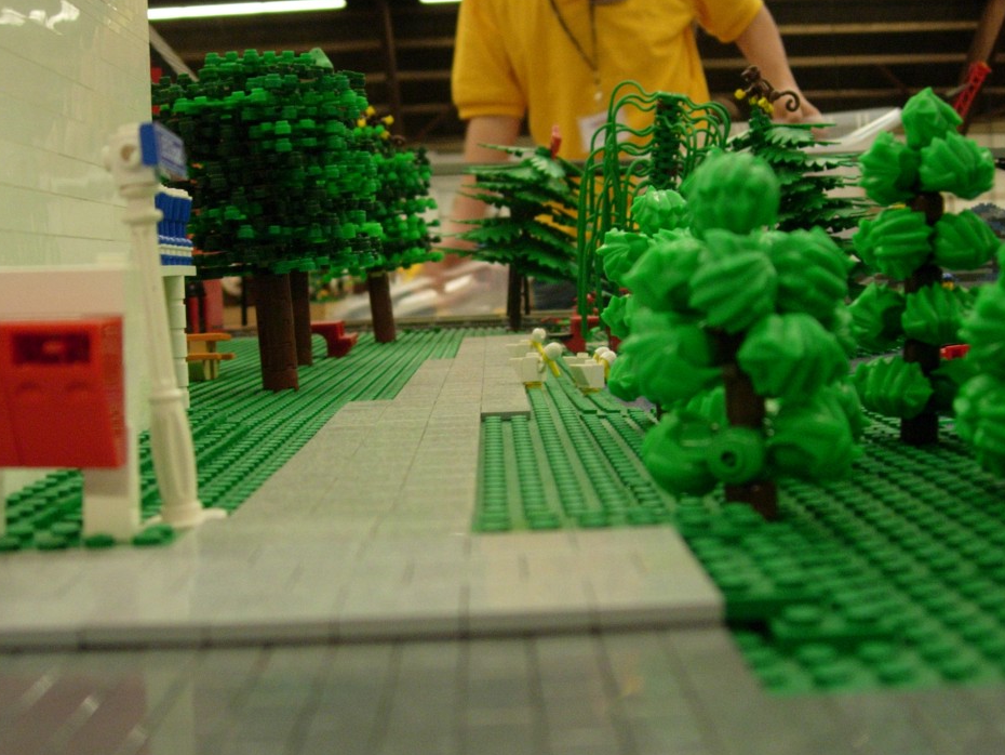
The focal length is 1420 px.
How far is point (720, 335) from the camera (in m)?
0.25
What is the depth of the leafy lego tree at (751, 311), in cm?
27.0
